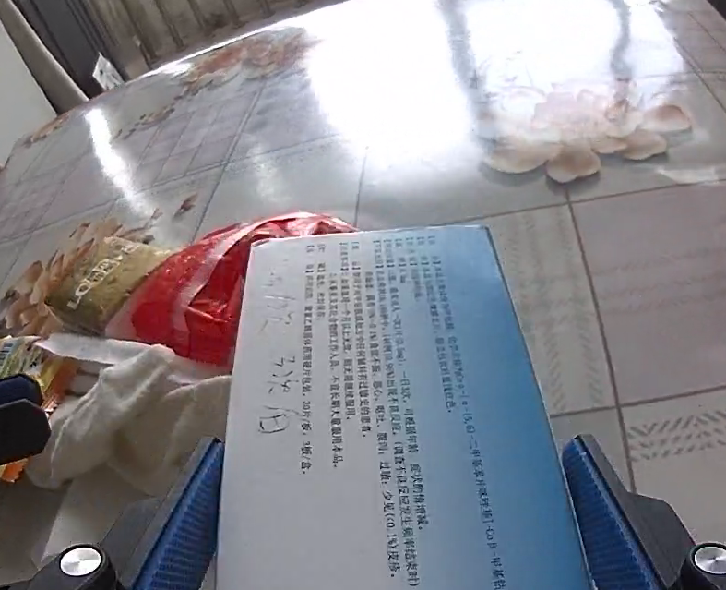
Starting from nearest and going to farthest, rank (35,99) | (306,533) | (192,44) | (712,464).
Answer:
(306,533) → (712,464) → (35,99) → (192,44)

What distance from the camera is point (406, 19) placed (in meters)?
0.418

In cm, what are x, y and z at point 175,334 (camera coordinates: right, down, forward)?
(-7.2, 1.5, 20.9)

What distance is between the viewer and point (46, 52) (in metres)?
1.250

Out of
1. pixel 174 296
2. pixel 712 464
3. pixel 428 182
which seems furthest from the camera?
pixel 428 182

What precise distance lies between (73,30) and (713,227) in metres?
1.806

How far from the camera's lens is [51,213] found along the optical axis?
41.4 centimetres

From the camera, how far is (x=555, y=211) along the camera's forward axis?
0.229 meters

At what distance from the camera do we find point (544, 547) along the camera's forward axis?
0.283 feet

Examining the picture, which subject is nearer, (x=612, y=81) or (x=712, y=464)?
(x=712, y=464)

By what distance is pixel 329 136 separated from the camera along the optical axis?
0.331m

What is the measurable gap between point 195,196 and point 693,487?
30.7 cm

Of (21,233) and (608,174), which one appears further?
(21,233)

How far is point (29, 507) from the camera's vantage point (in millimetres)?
213

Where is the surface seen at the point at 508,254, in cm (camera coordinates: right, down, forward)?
(5.9, -1.7, 22.2)

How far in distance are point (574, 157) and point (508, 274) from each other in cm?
7.9

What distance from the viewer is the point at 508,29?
0.359 m

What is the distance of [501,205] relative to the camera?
242 mm

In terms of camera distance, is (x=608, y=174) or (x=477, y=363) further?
(x=608, y=174)

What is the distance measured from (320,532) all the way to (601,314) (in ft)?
0.456

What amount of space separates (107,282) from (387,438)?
0.197 metres

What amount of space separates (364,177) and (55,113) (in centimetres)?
139.7

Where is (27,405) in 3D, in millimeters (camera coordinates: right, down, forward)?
(-128, 41, 184)
